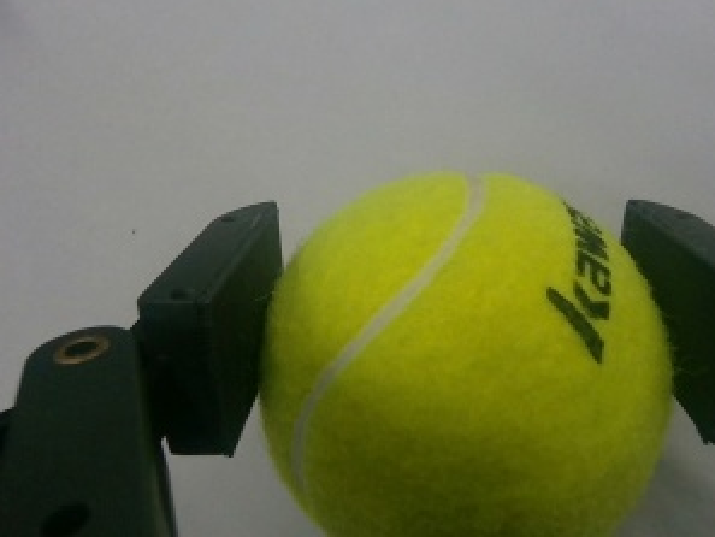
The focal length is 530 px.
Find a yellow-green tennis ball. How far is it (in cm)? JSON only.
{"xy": [468, 374], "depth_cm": 6.5}
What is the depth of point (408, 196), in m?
0.08
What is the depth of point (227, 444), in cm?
7.5
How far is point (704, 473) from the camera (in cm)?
10.8
